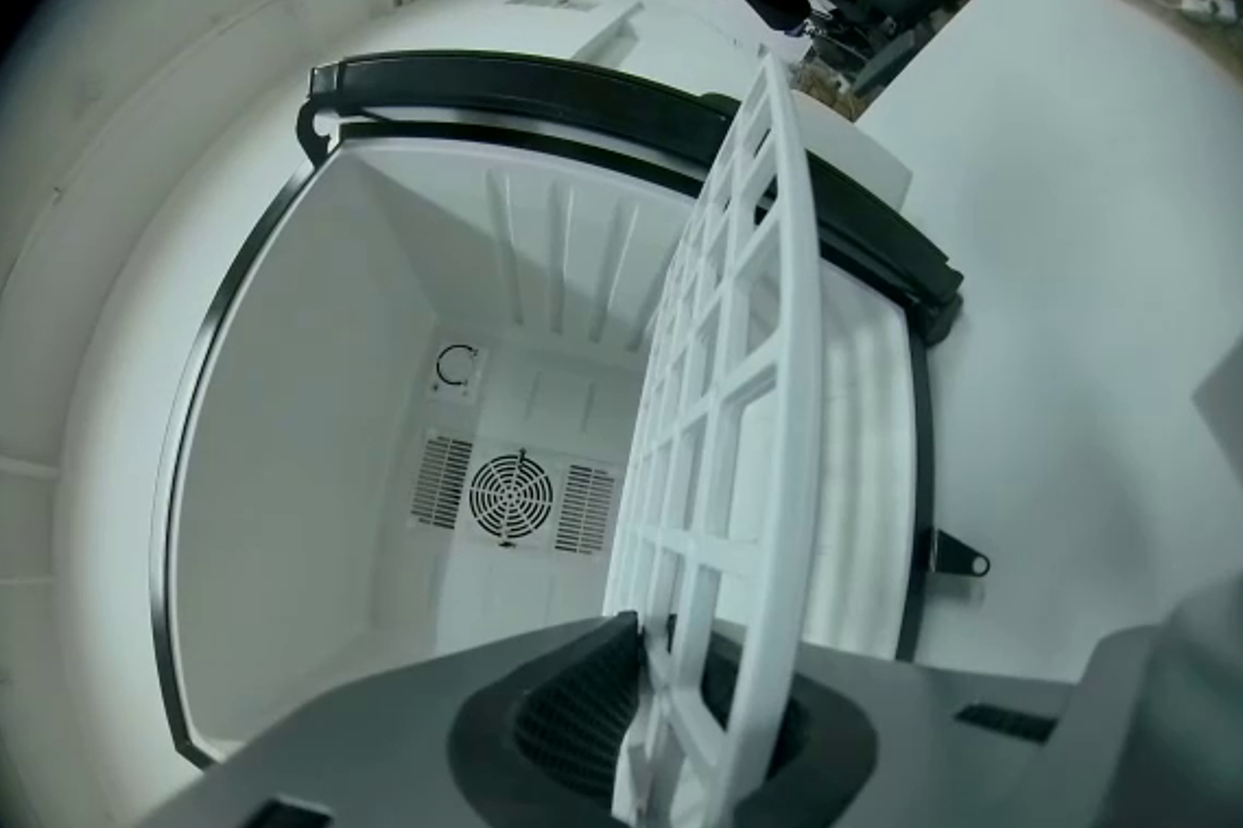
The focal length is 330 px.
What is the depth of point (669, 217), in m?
0.17
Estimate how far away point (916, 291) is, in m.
0.19
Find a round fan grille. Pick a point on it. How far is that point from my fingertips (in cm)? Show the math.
Where the fingertips would meet: pixel (666, 600), depth ≈ 11.0 cm
Round fan grille: pixel (512, 494), depth ≈ 31.7 cm
Ahead = object depth − fingertip depth = 31.7 − 11.0 = 20.7 cm
Right of the fingertips ≈ -14.1 cm
Down from the fingertips ≈ -0.7 cm
Straight-line distance = √(ahead² + right² + down²) = √(20.7² + (-14.1)² + (-0.7)²) = 25.1 cm
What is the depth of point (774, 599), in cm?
5.5
